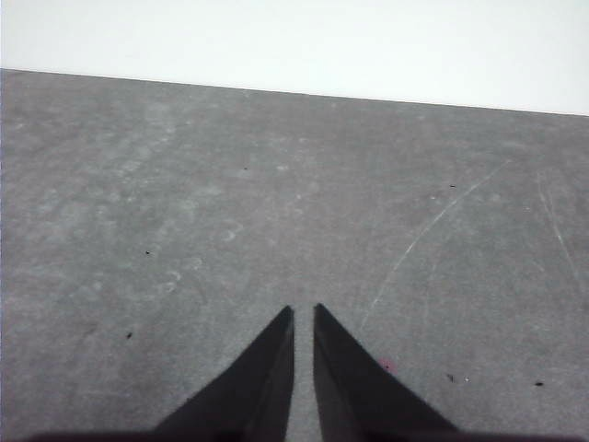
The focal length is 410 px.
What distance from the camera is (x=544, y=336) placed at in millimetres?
284

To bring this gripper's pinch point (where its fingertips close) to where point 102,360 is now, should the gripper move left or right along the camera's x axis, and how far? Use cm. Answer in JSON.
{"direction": "left", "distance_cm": 11.7}

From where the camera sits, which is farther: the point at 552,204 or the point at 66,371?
the point at 552,204

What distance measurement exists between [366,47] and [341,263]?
1.459 ft

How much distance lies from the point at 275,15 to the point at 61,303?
20.60 inches

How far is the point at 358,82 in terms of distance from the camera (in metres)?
0.682

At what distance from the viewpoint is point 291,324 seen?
0.364ft

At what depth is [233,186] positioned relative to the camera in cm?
42.6

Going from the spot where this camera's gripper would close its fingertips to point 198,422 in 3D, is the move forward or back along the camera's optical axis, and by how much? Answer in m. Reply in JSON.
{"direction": "back", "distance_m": 0.055}

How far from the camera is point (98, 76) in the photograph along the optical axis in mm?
699

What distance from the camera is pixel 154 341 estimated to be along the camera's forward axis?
25.7cm

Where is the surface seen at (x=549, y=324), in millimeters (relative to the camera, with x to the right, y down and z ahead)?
(174, 74, 293)

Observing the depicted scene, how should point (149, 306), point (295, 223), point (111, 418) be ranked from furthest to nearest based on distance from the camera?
point (295, 223) > point (149, 306) > point (111, 418)

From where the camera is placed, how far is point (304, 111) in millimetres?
628

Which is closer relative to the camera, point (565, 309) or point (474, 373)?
point (474, 373)

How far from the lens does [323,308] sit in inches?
4.69

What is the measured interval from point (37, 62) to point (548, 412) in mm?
826

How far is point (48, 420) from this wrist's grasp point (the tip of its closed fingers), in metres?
0.172

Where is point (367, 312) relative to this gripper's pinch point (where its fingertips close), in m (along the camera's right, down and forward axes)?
(0.045, 0.035, 0.167)

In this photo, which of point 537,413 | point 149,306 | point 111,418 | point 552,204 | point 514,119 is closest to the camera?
point 111,418

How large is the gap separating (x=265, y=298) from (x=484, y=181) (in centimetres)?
31.0

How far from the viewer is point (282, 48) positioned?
2.157 feet

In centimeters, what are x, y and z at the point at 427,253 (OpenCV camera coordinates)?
(10.7, 2.9, 35.3)

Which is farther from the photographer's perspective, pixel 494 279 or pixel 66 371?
pixel 494 279

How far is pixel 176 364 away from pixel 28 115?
465mm

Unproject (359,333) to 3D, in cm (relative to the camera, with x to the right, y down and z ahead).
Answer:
(3.8, 7.5, 27.4)

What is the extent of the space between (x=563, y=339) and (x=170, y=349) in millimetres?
259
